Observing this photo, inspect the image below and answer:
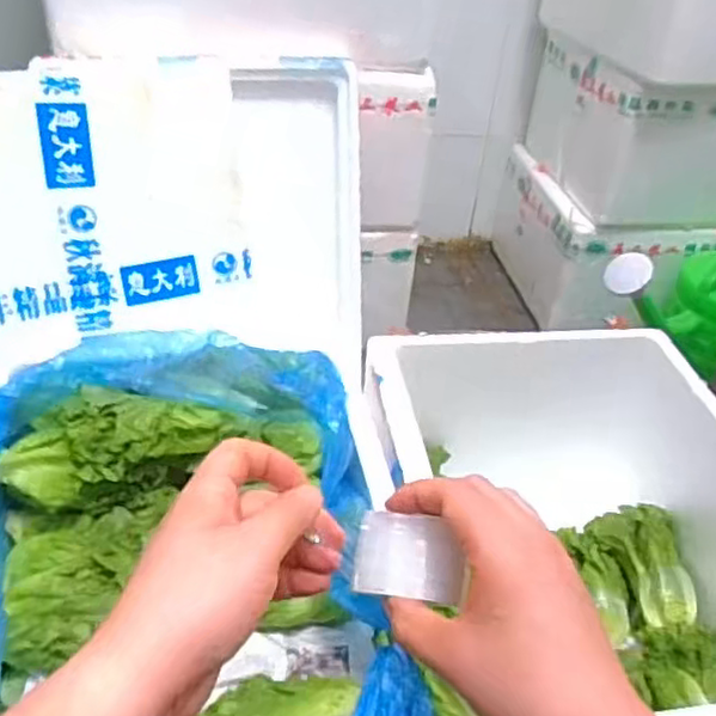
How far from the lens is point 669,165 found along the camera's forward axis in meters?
1.425

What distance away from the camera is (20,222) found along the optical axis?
1.037m

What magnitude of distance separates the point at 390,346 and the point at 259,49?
458 mm

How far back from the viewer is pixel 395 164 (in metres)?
1.304

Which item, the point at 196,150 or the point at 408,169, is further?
the point at 408,169

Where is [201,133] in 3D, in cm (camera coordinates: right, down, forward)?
(-21.3, -30.6, 109.2)

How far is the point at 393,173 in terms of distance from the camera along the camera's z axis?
51.82 inches

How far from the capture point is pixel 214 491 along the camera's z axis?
36.8 centimetres

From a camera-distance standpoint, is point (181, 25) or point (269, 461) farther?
point (181, 25)

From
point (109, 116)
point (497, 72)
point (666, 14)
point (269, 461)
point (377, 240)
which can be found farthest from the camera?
point (497, 72)

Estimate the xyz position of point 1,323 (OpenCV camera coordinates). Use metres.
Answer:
(-0.468, -0.045, 1.060)

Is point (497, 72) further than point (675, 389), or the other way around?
point (497, 72)

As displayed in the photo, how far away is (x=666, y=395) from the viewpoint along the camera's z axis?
3.596 feet

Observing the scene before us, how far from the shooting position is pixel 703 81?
130.6 centimetres

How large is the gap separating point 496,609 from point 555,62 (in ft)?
4.789

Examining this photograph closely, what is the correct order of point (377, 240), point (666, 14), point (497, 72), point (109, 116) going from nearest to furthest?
point (109, 116) < point (666, 14) < point (377, 240) < point (497, 72)

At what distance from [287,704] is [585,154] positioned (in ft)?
3.805

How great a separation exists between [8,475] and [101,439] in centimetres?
10.6

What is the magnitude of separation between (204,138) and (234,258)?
0.561ft

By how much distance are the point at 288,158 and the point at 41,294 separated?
15.46 inches

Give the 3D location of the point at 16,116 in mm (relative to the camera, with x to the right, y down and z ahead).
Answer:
(-418, -296, 992)

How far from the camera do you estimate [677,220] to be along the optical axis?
1.515 m

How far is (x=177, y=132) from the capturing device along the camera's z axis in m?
1.076
